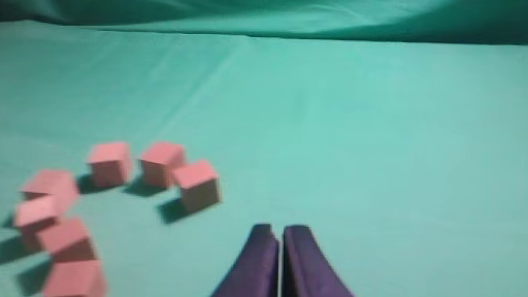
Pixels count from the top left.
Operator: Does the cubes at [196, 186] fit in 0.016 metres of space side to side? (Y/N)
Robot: N.
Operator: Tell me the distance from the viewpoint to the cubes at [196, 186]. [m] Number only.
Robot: 0.415
